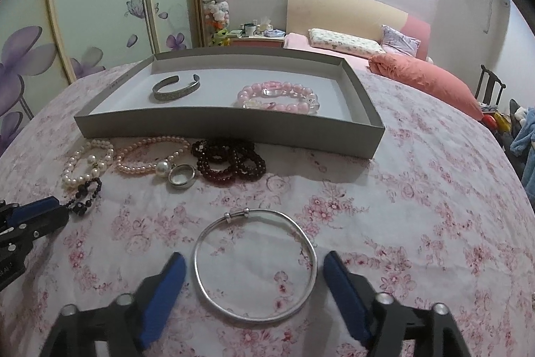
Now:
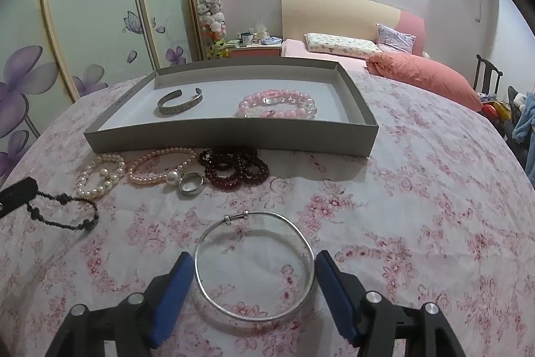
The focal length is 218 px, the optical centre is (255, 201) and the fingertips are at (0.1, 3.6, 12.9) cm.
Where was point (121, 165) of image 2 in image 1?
[109, 152]
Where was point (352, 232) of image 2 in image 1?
[351, 239]
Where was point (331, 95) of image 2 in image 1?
[334, 91]
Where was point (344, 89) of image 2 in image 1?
[349, 86]
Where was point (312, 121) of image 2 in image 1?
[315, 117]
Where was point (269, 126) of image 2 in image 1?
[268, 119]
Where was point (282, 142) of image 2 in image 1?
[281, 137]
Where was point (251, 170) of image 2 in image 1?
[247, 165]
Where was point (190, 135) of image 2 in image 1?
[184, 123]
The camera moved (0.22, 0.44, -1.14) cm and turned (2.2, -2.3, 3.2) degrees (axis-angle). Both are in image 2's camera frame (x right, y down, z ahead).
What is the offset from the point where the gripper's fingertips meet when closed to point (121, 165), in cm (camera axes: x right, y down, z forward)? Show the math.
In image 1: (109, 152)
Lens distortion: too large to triangulate
Depth ~ 19.0 cm
Right of the camera ~ -13.8 cm
Down from the camera ~ -3.7 cm
Offset = (right, down, depth) - fingertips = (-13.8, -3.7, 19.0) - (0.1, 3.6, 12.9) = (-13.9, -7.3, 6.1) cm
If I closed now, would that point be between the fingertips? no
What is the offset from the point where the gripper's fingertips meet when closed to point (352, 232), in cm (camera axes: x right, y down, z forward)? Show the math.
In image 1: (351, 239)
Lens distortion: small
Corrected for the turn = (351, 239) rotated by (-2.2, 2.3, -3.2) degrees = (365, 243)
Parallax in x = 365 - 352 = 13 px
Pixels from centre = 365 - 255 = 110 px
Depth = (focal length * move right - pixels from centre * move ahead) / parallax = (218 * 0.22 - 110 * (-1.14)) / 13 = (47.96 - (-125.4)) / 13 = 173.36 / 13 = 13.3 cm
Right of the camera ~ 6.4 cm
Down from the camera ~ 2.0 cm
Offset = (right, down, depth) - fingertips = (6.4, 2.0, 13.3) - (0.1, 3.6, 12.9) = (6.3, -1.6, 0.4) cm
If I closed now, would that point be between the fingertips? no
